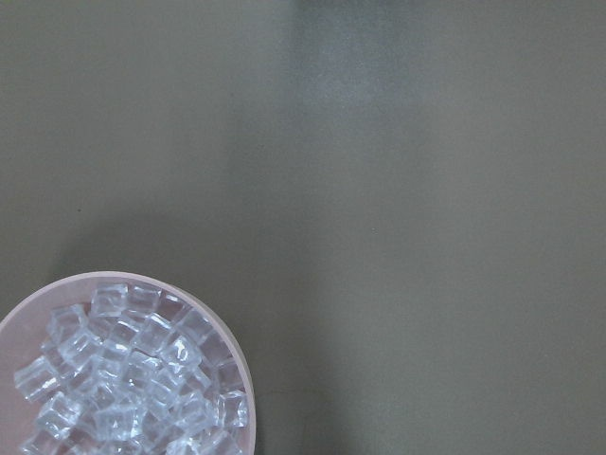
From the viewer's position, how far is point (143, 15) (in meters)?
0.404

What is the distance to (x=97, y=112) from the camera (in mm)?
402

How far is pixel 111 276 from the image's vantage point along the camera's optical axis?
11.78 inches

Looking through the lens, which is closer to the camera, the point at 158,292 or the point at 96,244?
the point at 158,292

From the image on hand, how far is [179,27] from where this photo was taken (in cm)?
40.1

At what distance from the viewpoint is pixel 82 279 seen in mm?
300

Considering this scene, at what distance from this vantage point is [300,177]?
0.386 metres

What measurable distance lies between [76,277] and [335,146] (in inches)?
8.99

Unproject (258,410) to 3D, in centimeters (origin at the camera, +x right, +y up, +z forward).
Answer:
(-4.0, -16.0, 38.0)

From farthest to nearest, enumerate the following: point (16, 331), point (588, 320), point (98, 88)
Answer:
1. point (98, 88)
2. point (588, 320)
3. point (16, 331)

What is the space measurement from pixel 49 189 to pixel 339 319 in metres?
0.290

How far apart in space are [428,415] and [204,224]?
254mm

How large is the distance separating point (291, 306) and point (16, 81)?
1.089 ft

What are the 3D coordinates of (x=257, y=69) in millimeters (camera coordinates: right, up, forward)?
(-42, 140, 393)

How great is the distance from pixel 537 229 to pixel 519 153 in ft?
0.219

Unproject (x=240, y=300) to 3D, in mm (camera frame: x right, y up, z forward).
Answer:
(-56, -65, 385)

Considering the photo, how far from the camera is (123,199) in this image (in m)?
0.397

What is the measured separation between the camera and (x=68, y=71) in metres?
0.406

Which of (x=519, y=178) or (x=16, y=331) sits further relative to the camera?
(x=519, y=178)

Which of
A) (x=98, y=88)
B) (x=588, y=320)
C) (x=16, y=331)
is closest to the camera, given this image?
(x=16, y=331)

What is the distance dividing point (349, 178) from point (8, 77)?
0.335 m

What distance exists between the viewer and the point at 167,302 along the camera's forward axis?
0.334m

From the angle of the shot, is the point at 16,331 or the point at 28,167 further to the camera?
the point at 28,167
